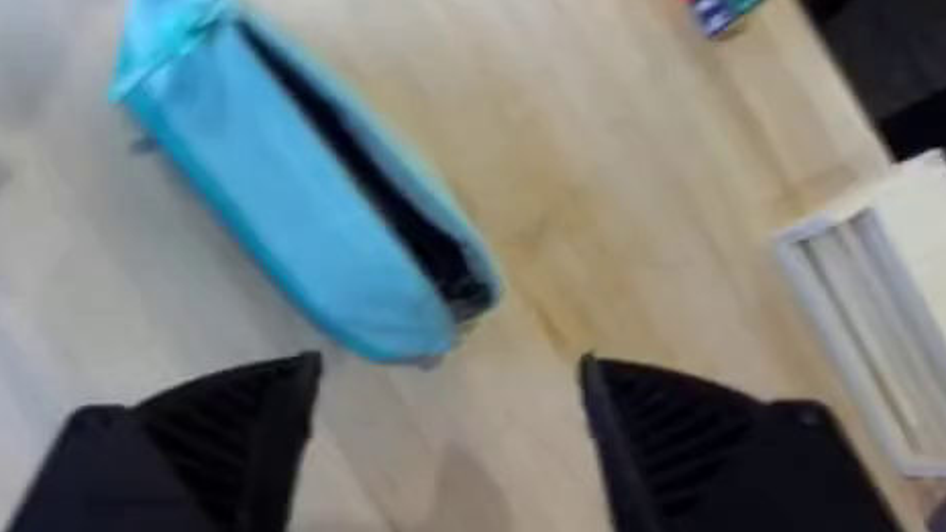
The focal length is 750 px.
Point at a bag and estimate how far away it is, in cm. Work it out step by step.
Pixel: (345, 221)
Opposite edges: (131, 7), (457, 333)
Size in pixels = √((457 − 131)² + (333 − 7)²) = 461 px
Real size ≈ 22.4 cm
Depth = focal length × real size ÷ size in pixels = 750 × 22.4 ÷ 461 = 36.4 cm
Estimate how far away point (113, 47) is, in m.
0.39
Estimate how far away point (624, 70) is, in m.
0.49
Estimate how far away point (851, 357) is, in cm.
49.5
